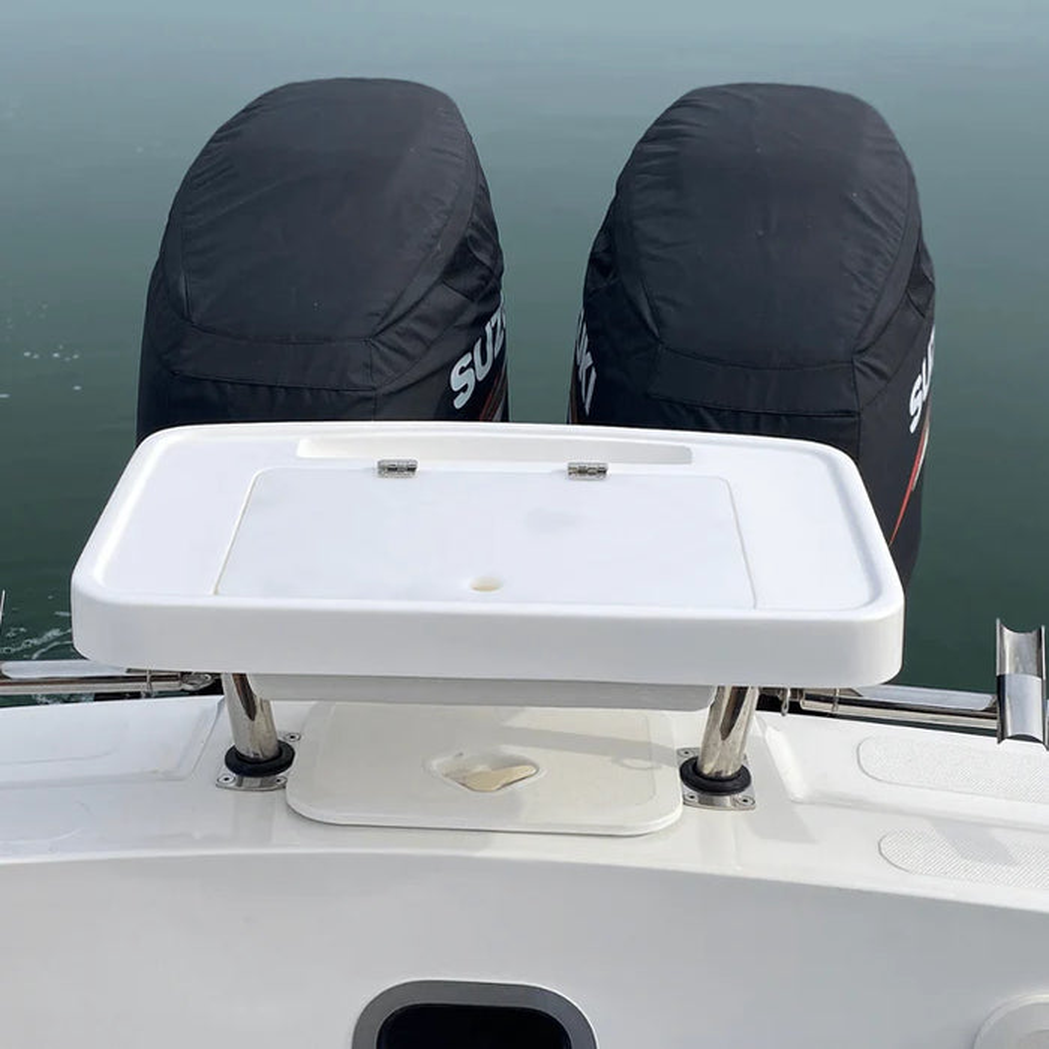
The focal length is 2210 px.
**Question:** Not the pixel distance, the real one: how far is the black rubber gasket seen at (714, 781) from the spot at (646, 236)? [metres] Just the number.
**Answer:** 0.83

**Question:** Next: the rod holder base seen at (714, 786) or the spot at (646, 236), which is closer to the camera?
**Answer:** rod holder base seen at (714, 786)

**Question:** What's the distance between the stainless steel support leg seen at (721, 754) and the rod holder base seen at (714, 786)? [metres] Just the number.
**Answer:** 0.04

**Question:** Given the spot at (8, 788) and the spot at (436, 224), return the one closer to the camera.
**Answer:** spot at (8, 788)

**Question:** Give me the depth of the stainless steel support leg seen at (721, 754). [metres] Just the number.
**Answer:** 2.27

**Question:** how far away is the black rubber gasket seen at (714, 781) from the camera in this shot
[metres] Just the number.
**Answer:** 2.29

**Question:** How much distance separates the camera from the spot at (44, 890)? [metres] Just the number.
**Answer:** 2.19

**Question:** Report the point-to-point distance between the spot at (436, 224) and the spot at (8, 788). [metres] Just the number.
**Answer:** 0.95

